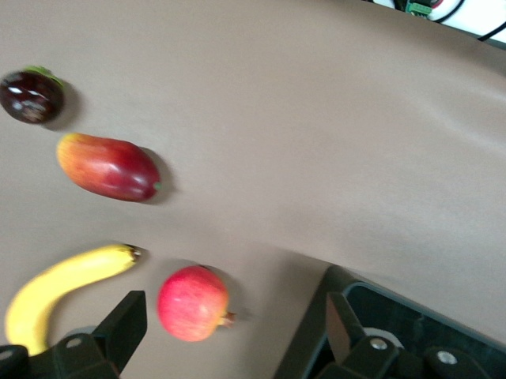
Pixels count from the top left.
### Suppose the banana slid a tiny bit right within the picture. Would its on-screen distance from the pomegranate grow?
No

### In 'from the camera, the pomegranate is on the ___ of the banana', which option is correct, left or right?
Right

